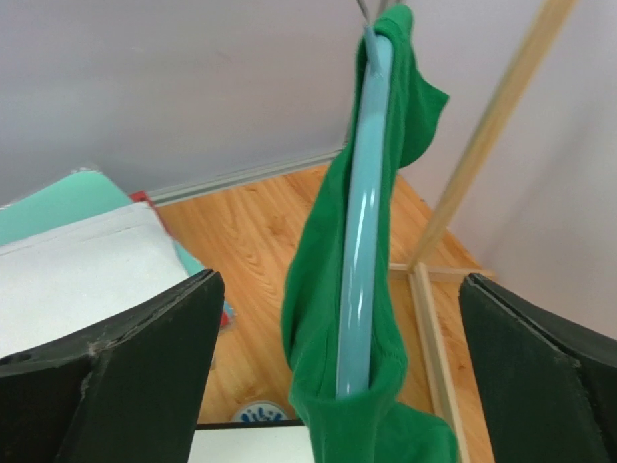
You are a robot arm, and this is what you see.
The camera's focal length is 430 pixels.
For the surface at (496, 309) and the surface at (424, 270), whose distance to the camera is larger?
surface at (424, 270)
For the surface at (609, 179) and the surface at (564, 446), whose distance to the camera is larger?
surface at (609, 179)
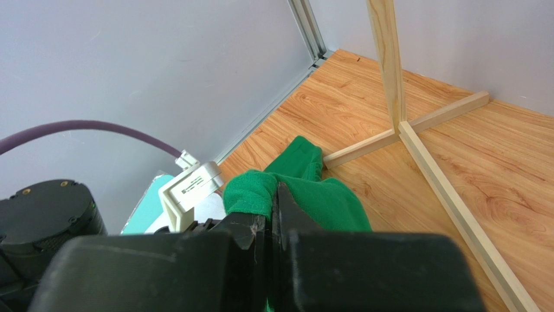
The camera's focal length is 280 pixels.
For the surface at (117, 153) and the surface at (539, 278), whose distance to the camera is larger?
surface at (117, 153)
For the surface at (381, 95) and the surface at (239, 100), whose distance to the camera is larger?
surface at (239, 100)
